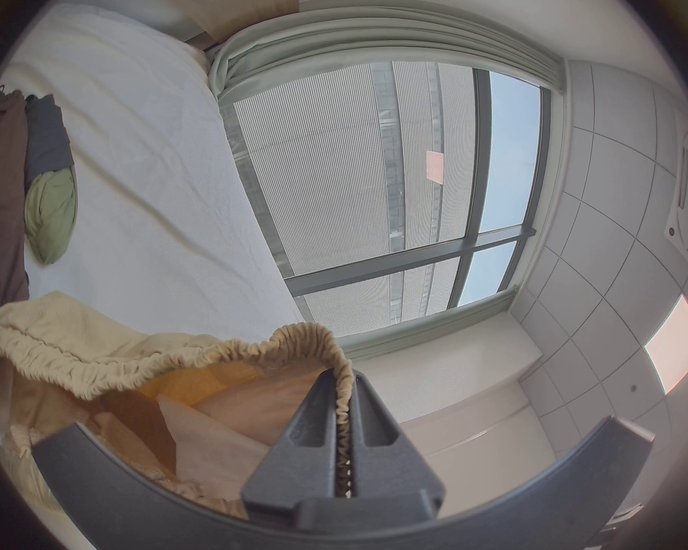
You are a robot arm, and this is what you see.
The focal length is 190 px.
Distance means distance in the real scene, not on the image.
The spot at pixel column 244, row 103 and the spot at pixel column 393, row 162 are 36.9 inches apart.
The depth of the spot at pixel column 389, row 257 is 61.5 inches.
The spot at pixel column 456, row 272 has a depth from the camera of 67.4 inches.
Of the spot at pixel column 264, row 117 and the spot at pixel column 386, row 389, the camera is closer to the spot at pixel column 264, row 117.
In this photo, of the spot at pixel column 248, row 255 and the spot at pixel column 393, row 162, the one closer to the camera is the spot at pixel column 248, row 255.
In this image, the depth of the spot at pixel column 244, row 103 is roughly 28.6 inches.
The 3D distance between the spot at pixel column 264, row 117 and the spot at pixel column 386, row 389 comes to 96.3 inches.
